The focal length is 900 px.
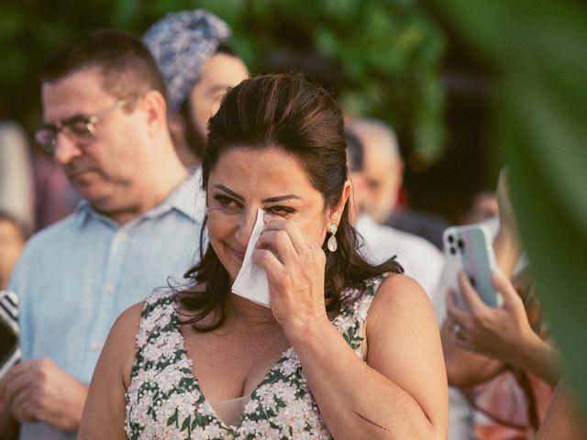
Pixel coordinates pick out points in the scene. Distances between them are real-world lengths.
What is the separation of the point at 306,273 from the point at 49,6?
183 inches

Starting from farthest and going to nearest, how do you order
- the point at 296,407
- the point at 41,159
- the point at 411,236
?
the point at 41,159, the point at 411,236, the point at 296,407

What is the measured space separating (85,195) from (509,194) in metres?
2.73

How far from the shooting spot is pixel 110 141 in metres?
2.93

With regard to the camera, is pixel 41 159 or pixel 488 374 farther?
pixel 41 159

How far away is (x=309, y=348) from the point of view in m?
1.86

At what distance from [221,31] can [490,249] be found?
1.52 metres

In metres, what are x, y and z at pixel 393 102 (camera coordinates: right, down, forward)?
(0.72, -0.85, 6.47)

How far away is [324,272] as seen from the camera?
1.98 metres

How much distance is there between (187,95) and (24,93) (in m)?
3.27

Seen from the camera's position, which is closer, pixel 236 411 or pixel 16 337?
pixel 236 411

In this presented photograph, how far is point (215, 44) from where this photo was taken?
11.7 feet

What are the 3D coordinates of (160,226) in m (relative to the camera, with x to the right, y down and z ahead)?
(-0.44, 0.02, 2.92)

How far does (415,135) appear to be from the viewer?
649 cm

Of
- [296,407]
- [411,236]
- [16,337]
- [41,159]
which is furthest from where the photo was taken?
[41,159]

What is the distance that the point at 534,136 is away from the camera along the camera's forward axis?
0.28 meters

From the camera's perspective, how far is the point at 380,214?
5809 millimetres

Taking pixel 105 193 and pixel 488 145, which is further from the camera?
pixel 105 193

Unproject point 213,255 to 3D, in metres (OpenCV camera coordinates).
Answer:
(-0.21, 0.09, 2.33)

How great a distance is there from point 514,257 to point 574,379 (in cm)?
251

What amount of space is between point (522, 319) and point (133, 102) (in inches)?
57.0

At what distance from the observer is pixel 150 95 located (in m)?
3.06

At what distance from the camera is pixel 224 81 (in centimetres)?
352
